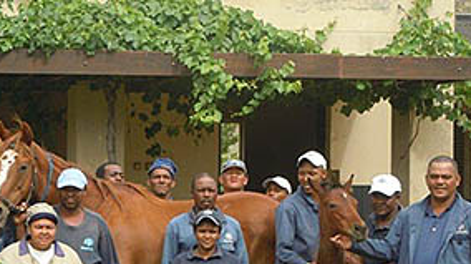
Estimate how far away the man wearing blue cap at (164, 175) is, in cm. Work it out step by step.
Endpoints: (162, 157), (162, 198)
Actual size ~ 35.0 cm
Apparent size = 198 - 157 = 41 px
Focal length ~ 1110 px
Distance from the camera = focal length * actual size / apparent size = 1110 * 35.0 / 41 = 947.6 cm
